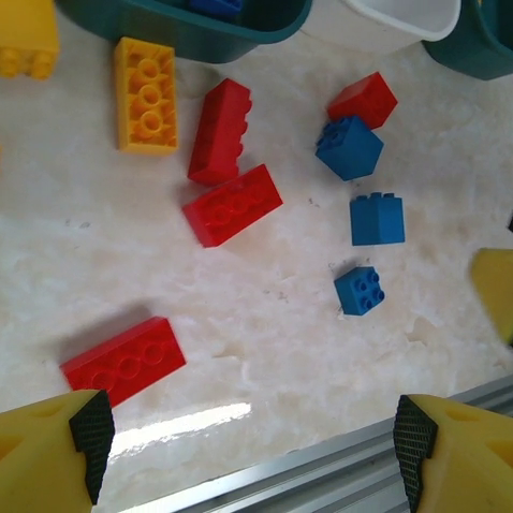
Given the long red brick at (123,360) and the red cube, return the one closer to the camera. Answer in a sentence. That would be the long red brick.
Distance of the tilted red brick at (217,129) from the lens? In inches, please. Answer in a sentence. The camera is 10.5 inches from the tilted red brick at (217,129).
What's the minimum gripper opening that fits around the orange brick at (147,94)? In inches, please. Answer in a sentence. I'd put it at 1.4 inches.
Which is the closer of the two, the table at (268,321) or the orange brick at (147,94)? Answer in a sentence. Pretty sure it's the orange brick.
